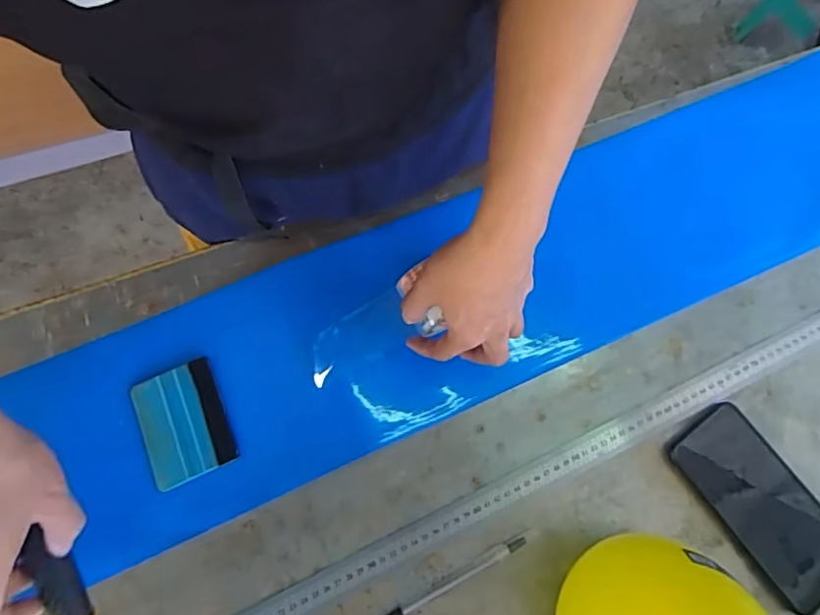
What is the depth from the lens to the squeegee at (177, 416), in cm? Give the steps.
Edges: (164, 371), (200, 477)
Real span across the line of sight ≈ 10.0 cm
Span in the image = sqrt((200 - 164)^2 + (477 - 371)^2) = 112 px
Focal length ≈ 580 px
Distance = focal length * real span / span in the image = 580 * 10.0 / 112 = 51.8 cm
